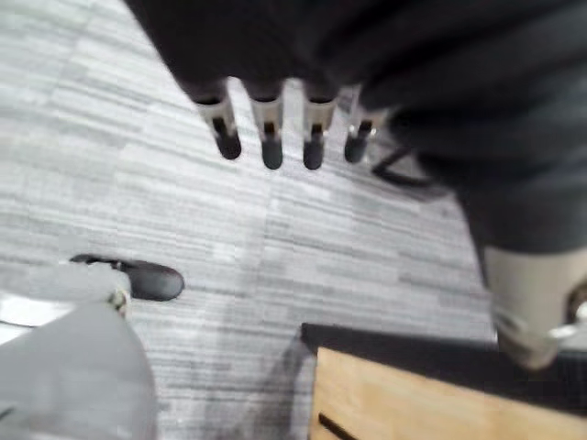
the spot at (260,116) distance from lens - 12.5 cm
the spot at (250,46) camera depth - 8.1 cm
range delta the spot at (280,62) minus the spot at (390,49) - 4.0 cm
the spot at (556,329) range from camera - 7.3 cm
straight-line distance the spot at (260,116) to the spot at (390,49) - 8.6 cm
